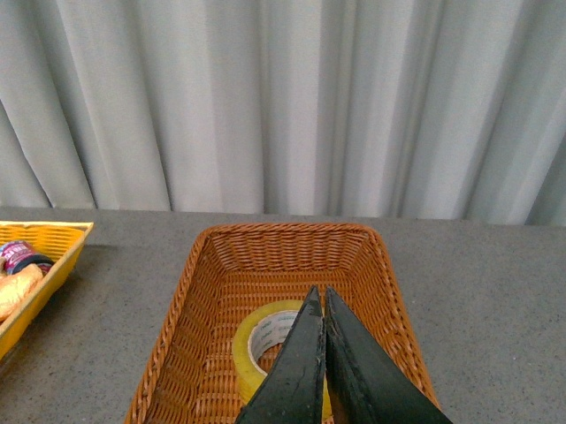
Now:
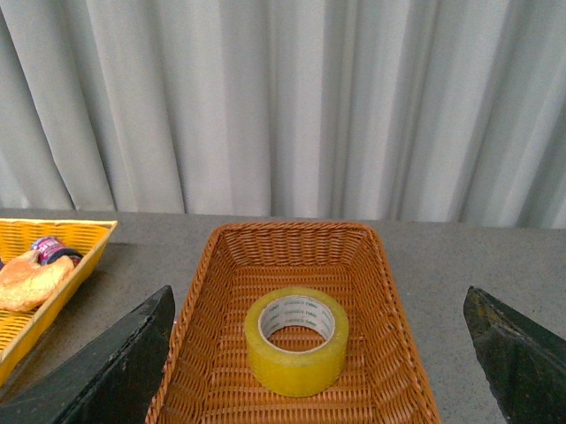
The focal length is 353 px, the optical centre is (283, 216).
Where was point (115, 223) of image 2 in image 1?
[91, 224]
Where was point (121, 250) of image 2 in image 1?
[100, 253]
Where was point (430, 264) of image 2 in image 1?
[436, 267]
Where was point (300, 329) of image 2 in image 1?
hidden
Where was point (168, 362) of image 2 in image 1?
[143, 396]
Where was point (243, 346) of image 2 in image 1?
[232, 367]
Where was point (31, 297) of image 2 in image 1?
out of view
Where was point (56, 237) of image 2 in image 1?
[25, 241]
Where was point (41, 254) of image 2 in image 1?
[6, 262]
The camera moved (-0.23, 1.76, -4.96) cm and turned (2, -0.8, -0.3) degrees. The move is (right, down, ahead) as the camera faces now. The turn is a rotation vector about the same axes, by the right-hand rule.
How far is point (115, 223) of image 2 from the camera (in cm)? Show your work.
In image 1: (91, 224)
Lens distortion: small
With the camera's turn undone = (91, 224) rotated by (-2, 0.8, 0.3) degrees = (97, 235)
Disparity in x = 97 - 115 = -18 px
Pixels from centre = 97 - 283 = -186 px
Depth = (focal length × move right - pixels from centre × move ahead) / disparity = (353 × (-0.23) - (-186) × (-4.96)) / (-18) = (-81.19 - 922.56) / (-18) = -1003.75 / (-18) = 55.8 cm
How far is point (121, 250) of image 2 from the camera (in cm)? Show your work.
In image 1: (100, 253)
Lens distortion: small
With the camera's turn undone = (100, 253) rotated by (-2, 0.8, 0.3) degrees = (105, 264)
Disparity in x = 105 - 121 = -16 px
Pixels from centre = 105 - 283 = -178 px
Depth = (focal length × move right - pixels from centre × move ahead) / disparity = (353 × (-0.23) - (-178) × (-4.96)) / (-16) = (-81.19 - 882.88) / (-16) = -964.07 / (-16) = 60.3 cm
